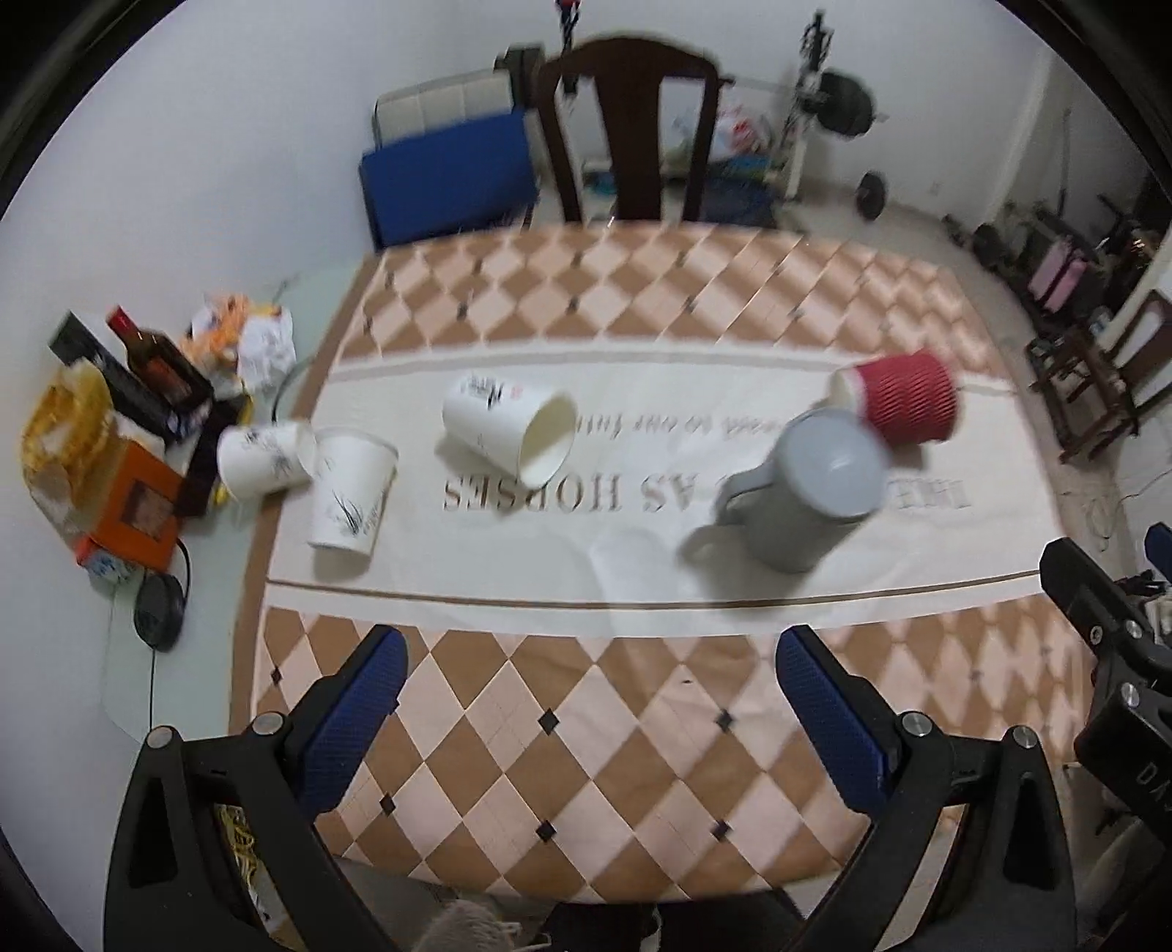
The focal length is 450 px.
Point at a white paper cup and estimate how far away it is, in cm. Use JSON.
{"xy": [513, 433], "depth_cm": 29.7}
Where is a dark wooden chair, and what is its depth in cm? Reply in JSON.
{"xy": [631, 132], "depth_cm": 73.3}
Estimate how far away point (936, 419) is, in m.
0.292
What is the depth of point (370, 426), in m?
0.387
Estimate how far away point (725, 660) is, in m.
0.288
